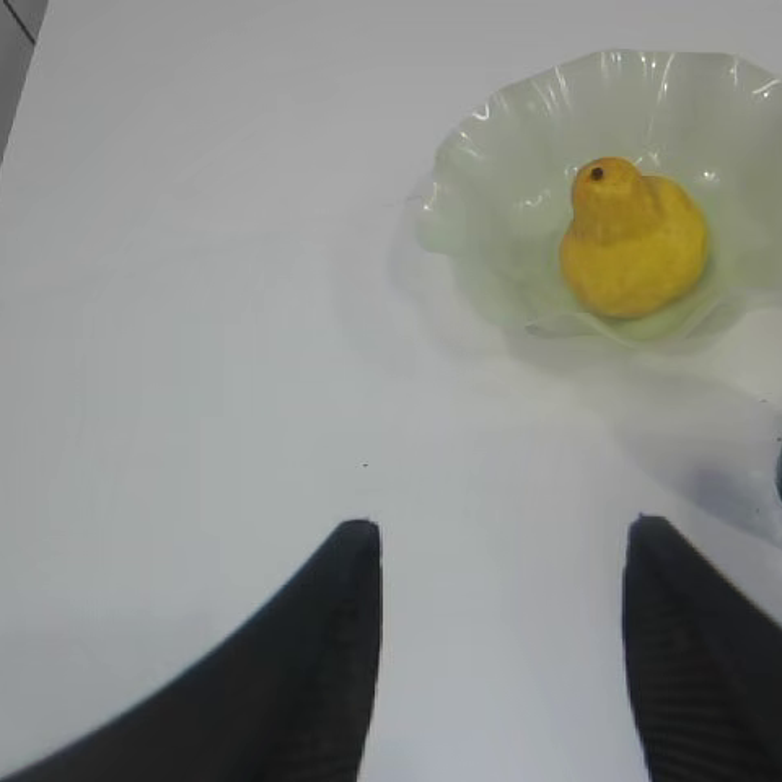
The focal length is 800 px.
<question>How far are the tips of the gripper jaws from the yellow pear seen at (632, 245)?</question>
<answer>It measures 0.28m.</answer>
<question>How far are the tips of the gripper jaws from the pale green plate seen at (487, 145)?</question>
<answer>It measures 0.38m.</answer>
